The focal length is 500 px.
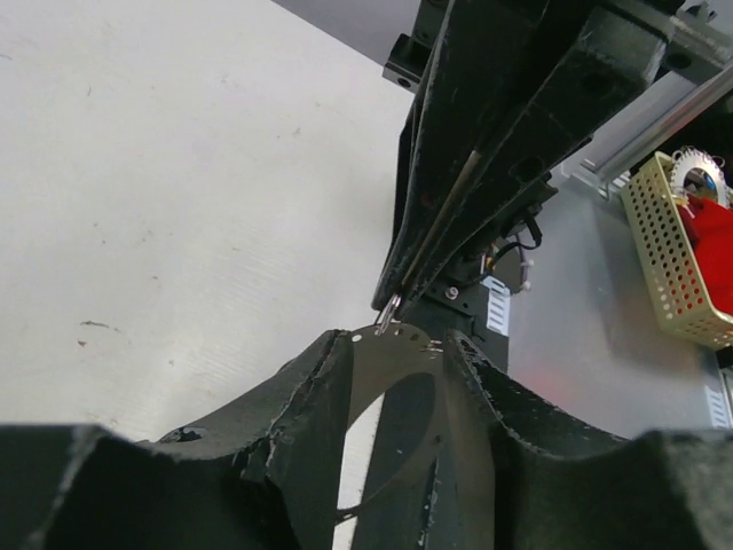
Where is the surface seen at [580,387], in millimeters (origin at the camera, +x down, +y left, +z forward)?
(126, -239, 539)

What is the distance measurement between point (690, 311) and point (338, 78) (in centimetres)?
53.4

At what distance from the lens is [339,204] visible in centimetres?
52.1

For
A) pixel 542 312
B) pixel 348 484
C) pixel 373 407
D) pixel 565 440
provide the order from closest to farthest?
pixel 565 440 < pixel 348 484 < pixel 373 407 < pixel 542 312

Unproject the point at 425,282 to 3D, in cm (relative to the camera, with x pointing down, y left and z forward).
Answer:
(0.3, -2.3, 19.2)

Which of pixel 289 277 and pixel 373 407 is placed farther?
pixel 289 277

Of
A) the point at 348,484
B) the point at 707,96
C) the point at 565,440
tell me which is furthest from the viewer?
the point at 707,96

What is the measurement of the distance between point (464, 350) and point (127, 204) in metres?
0.39

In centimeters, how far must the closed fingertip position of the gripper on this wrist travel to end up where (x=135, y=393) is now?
27.3

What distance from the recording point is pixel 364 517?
0.37 metres

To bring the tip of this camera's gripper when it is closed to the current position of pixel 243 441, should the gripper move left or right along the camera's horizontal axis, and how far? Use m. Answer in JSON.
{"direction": "left", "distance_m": 0.026}

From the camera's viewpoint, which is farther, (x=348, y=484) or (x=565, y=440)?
(x=348, y=484)

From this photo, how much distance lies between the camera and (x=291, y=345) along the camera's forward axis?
41.9 cm

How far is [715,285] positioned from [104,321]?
67.7 centimetres

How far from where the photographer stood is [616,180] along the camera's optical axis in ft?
2.50

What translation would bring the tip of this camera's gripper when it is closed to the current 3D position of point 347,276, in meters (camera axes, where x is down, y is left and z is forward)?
(-0.018, 0.026, 0.331)

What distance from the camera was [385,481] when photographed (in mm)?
389

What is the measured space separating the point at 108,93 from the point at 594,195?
652mm

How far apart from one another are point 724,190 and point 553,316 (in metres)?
0.43

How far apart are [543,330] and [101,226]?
1.488 feet

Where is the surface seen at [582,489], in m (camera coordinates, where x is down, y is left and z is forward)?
(0.020, -0.020, 0.044)

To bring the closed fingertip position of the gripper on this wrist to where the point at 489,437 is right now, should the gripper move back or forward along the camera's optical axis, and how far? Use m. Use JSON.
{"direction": "back", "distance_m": 0.074}

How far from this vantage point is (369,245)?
20.06 inches

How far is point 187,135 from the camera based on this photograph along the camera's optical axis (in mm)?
485

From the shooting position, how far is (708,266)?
0.62 metres

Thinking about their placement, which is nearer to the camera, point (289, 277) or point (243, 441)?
point (243, 441)

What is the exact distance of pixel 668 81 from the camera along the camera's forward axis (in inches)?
24.77
